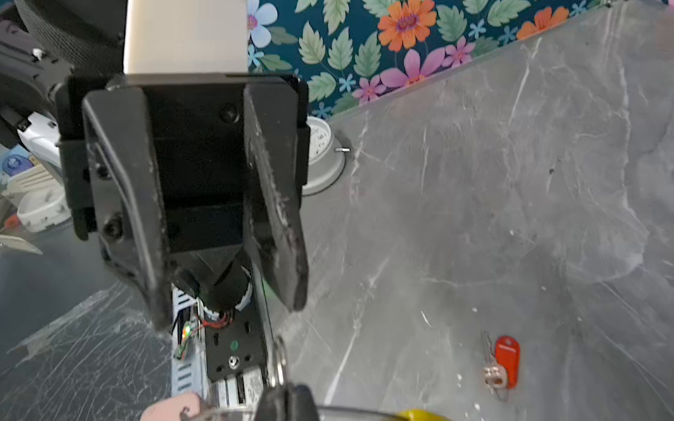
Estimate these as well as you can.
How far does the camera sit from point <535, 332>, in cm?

46 centimetres from the camera.

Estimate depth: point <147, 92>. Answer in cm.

Somewhere near 15 centimetres.

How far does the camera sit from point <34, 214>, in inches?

27 inches from the camera.

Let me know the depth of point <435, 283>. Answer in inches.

The camera is 20 inches from point <435, 283>.

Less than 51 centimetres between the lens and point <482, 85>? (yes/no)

No

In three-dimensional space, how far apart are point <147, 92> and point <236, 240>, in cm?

roughly 7 centimetres

